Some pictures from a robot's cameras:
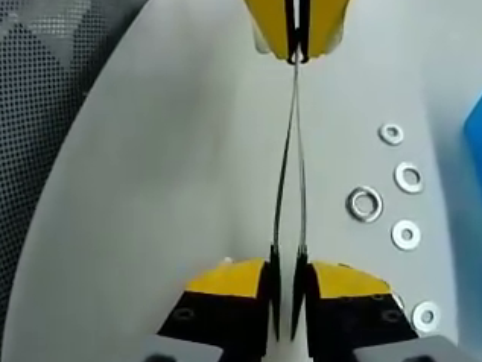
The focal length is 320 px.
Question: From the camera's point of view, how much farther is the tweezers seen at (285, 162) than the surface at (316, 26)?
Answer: Around 3.4 inches.

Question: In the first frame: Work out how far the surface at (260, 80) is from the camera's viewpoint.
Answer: Around 7.8 inches.

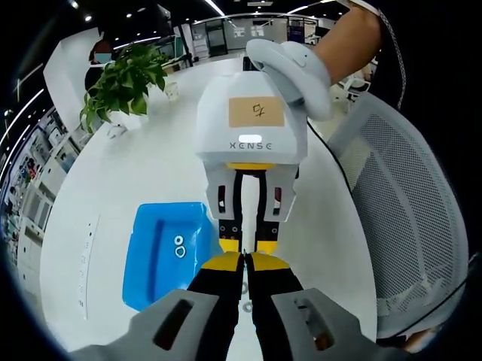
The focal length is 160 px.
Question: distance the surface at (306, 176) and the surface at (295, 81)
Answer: Around 9.4 inches.

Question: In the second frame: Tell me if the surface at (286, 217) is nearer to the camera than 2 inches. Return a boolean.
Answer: False

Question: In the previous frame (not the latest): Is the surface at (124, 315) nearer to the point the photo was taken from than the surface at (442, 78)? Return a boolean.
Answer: True

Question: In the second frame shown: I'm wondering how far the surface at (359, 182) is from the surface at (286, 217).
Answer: Around 9.5 inches.

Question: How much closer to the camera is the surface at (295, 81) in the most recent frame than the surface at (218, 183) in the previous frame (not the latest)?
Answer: 3.9 inches.

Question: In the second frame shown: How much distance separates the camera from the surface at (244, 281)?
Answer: Around 7.3 inches.

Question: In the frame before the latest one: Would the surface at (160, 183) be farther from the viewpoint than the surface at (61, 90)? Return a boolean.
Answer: False

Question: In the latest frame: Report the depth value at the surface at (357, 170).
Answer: Around 11.0 inches.

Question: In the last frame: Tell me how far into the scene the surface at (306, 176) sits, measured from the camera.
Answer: Around 11.1 inches.

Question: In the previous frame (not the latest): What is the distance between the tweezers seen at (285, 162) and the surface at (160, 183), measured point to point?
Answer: Around 2.6 inches.

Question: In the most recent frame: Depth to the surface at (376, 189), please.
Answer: Around 8.9 inches.

